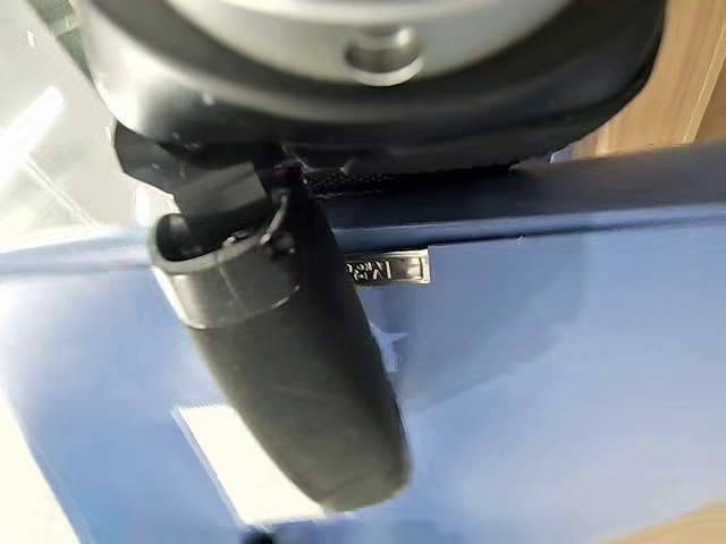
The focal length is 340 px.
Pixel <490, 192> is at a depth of 0.10 m.
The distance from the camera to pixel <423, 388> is 0.12 m.
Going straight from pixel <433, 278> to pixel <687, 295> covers 0.07 m.
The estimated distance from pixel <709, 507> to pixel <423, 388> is 0.16 m.
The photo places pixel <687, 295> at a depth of 0.10 m.
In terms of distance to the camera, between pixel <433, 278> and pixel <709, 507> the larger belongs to pixel <709, 507>.
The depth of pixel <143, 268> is 0.10 m.
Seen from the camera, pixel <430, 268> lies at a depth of 0.10 m.
